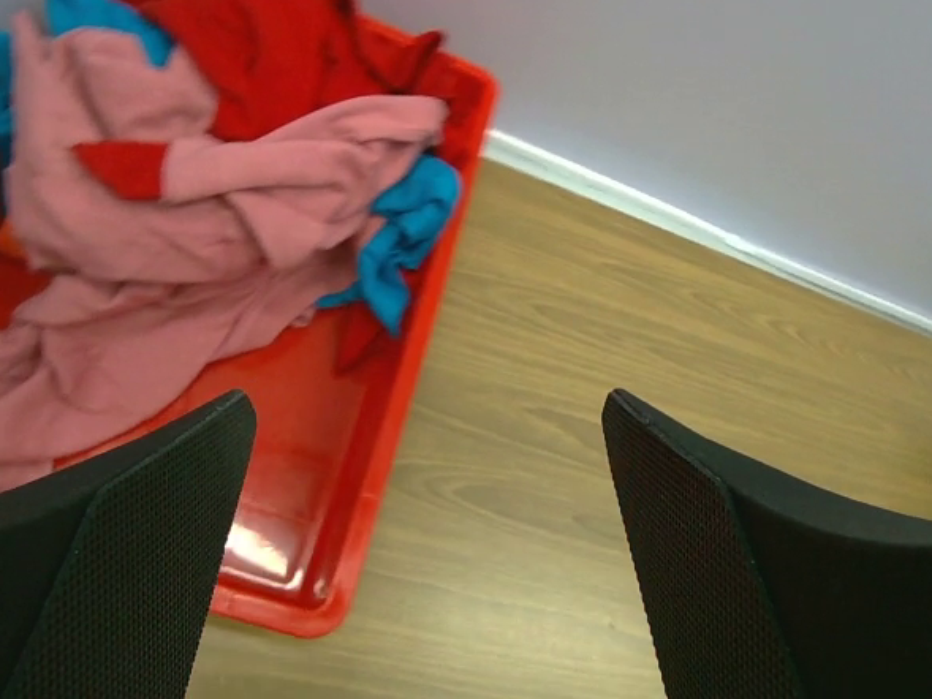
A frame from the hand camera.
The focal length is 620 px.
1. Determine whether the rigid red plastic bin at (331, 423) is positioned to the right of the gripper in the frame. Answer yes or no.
No
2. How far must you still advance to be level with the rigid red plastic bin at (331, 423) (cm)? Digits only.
14.2
